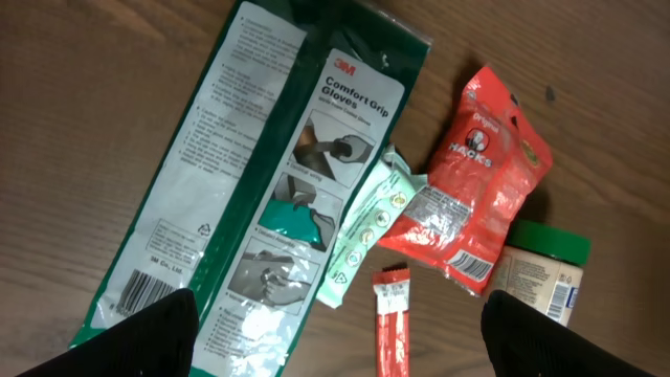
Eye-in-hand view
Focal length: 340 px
The green-and-white packet at (389,189) sits seventeen centimetres from the gripper's fingertips.
The side of the gripper that the red packet at (392,281) is on is the right.
Along the gripper's pointing direction, the red packet at (392,281) lies ahead of the fingertips by fifteen centimetres.
